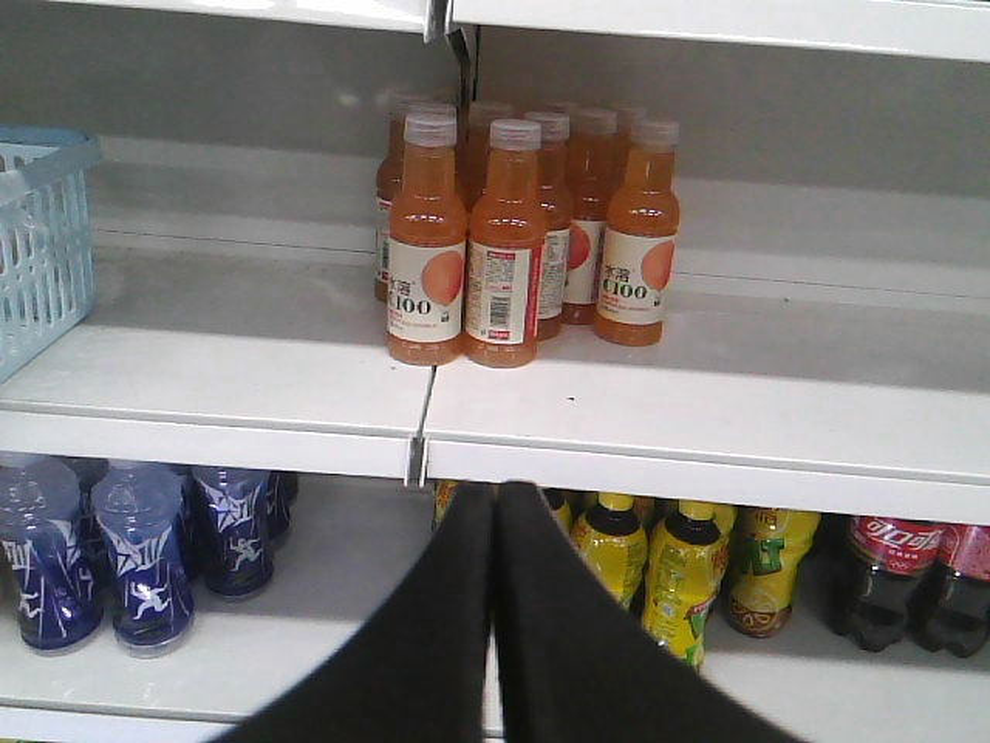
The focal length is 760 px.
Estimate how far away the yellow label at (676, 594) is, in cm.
62.2
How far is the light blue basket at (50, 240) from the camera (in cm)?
63.5
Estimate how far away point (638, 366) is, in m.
0.664
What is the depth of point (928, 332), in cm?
77.6
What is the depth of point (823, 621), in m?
0.805
